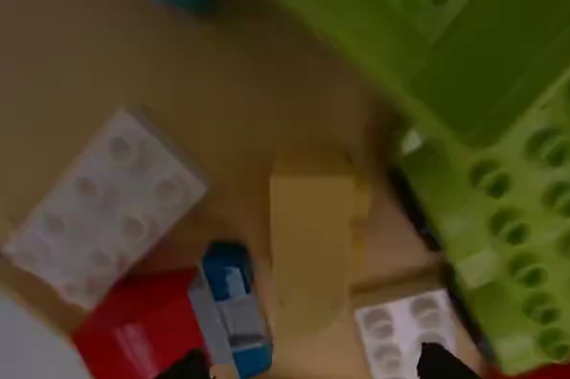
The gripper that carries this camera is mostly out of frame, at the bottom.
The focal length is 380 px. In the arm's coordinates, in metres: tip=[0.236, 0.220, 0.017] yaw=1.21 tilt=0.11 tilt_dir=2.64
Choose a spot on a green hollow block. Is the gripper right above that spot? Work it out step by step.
Green hollow block: pixel (518, 208)
Going straight down, the gripper lands at: (315, 338)
Error right in the image ≈ 0.055 m
Error up in the image ≈ 0.037 m
Image right, in the arm's axes = (cos(yaw), sin(yaw)) = (cos(1.21), sin(1.21)) = (0.353, 0.936)
Image up, in the arm's axes = (-sin(yaw), cos(yaw)) = (-0.936, 0.353)
Move = error right × image right + error up × image up = 0.055 × (0.353, 0.936) + 0.037 × (-0.936, 0.353) = (-0.015, 0.065) m
Target = tip + move = (0.236, 0.220) + (-0.015, 0.065) = (0.221, 0.285) m
Distance to move = √((-0.015)² + 0.065²) = 0.067 m
Lined up (within 0.02 m)? 0.067 ≥ 0.02, so no
